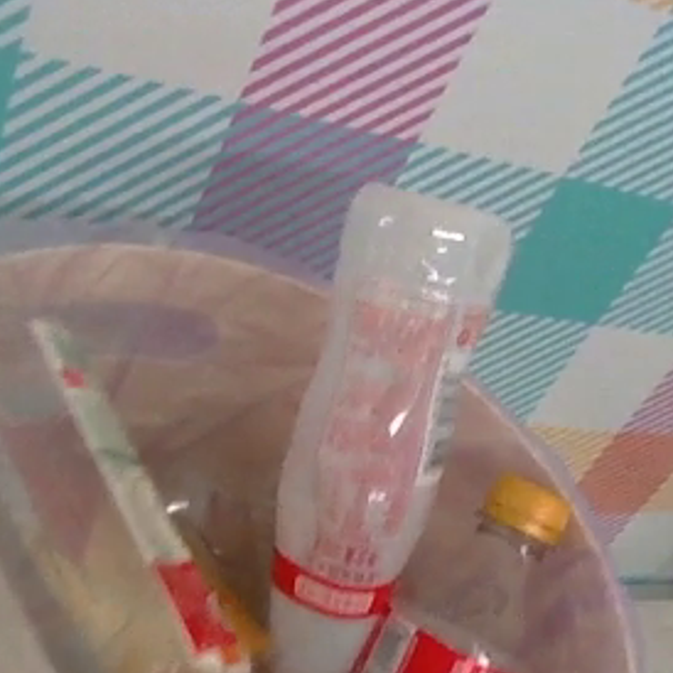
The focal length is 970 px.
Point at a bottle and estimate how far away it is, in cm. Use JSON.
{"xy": [423, 264], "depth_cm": 30.2}
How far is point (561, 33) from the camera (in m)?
0.42
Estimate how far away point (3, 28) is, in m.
0.34
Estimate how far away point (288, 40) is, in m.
0.38
